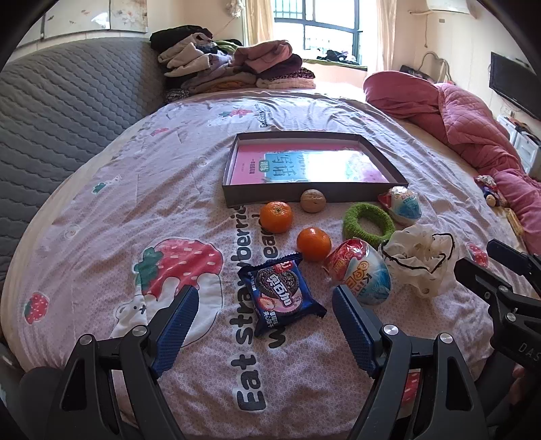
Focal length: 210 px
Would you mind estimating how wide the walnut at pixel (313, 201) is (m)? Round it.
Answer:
about 0.04 meters
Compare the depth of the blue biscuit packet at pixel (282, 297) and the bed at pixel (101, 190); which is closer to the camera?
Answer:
the blue biscuit packet
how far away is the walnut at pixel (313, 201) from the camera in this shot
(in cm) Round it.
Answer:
about 27 centimeters
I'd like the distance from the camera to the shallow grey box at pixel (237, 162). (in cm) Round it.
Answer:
about 39 centimeters
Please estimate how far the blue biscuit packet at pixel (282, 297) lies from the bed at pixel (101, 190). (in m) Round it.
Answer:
about 0.42 meters
